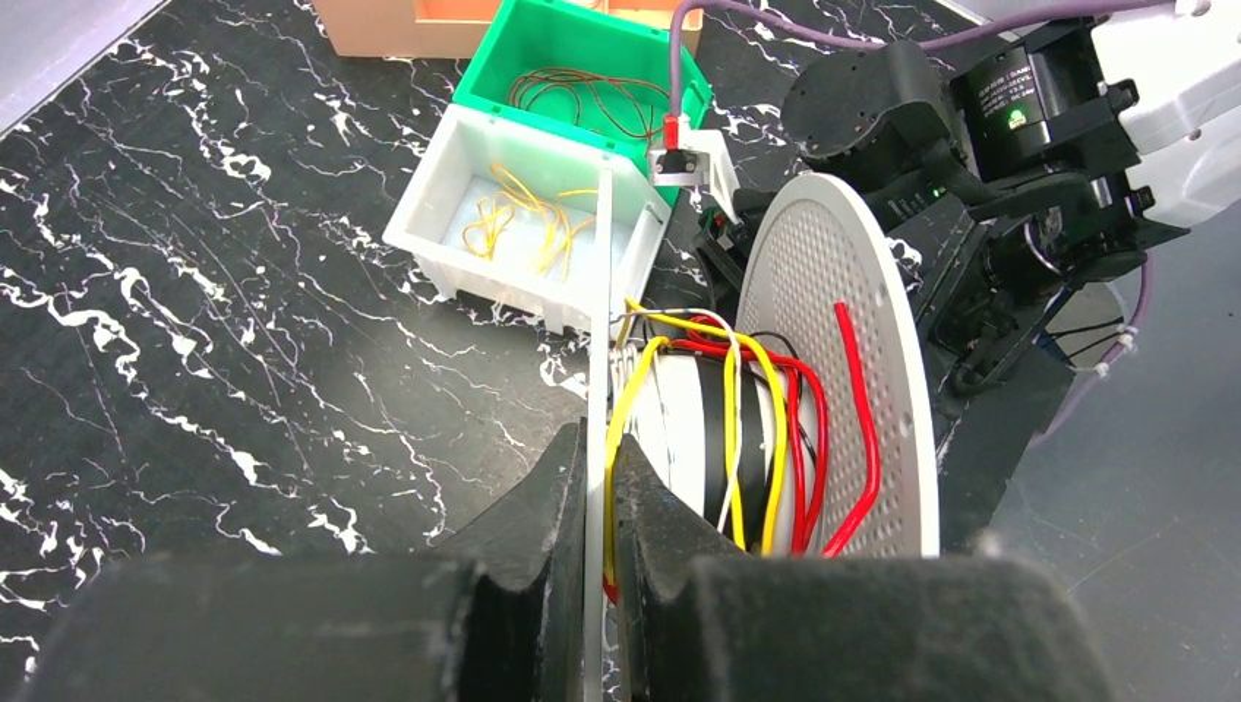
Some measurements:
pos of the perforated flange relative to cam, x right, y up, z backward, in cm
(5.7, 2.7, -17.2)

